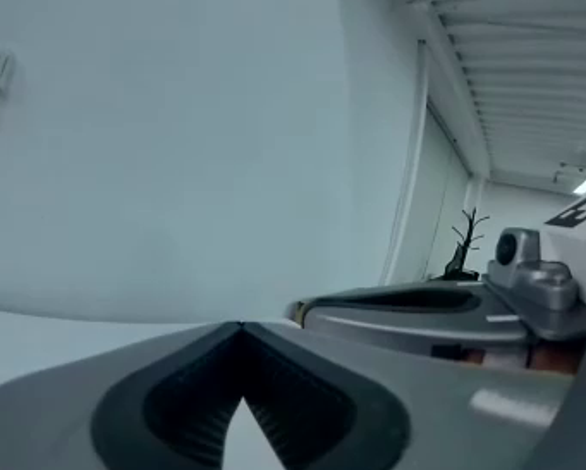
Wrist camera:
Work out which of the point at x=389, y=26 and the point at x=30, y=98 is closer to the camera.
The point at x=30, y=98 is nearer.

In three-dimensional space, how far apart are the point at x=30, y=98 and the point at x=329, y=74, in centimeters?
Looks like 93.4 cm.

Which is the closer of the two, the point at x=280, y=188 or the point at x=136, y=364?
The point at x=136, y=364 is closest.

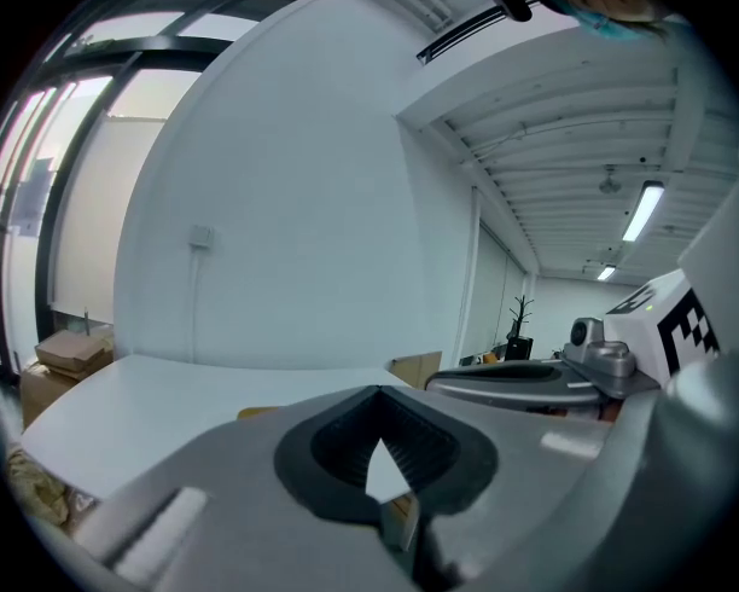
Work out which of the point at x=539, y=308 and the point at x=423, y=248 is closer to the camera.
The point at x=423, y=248 is nearer.

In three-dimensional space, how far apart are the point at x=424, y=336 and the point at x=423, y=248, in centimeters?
Looks like 63.3 cm.

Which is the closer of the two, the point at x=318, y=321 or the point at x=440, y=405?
The point at x=440, y=405 is closest.

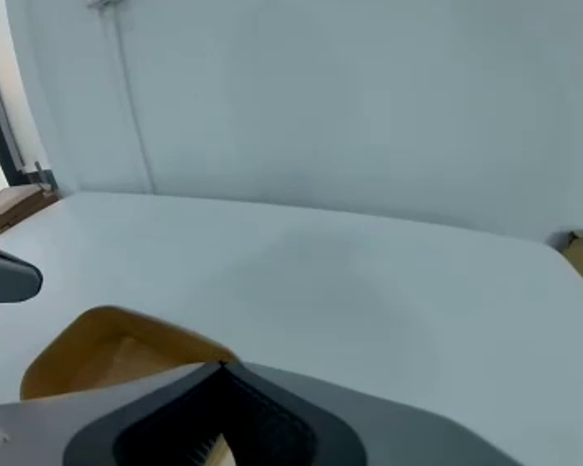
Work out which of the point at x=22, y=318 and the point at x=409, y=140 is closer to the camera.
The point at x=22, y=318 is nearer.

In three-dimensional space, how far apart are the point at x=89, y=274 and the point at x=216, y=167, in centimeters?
Looks like 33.2 cm.

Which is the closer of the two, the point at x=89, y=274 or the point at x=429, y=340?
The point at x=429, y=340 is closest.

